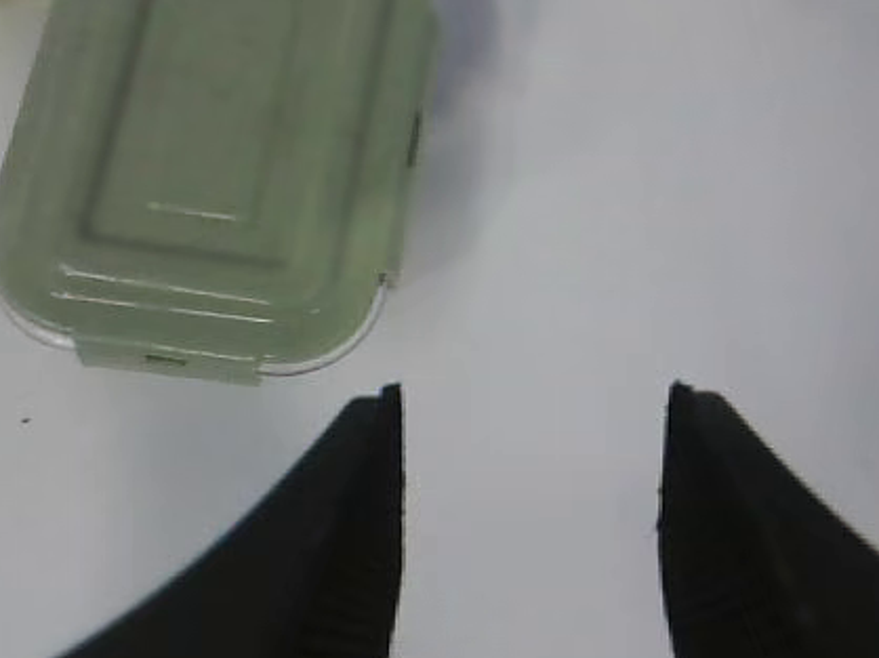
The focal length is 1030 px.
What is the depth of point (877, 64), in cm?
39.0
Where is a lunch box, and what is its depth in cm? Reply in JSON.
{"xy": [211, 118], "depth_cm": 27.8}
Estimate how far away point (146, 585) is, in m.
0.298
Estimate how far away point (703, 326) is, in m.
0.349
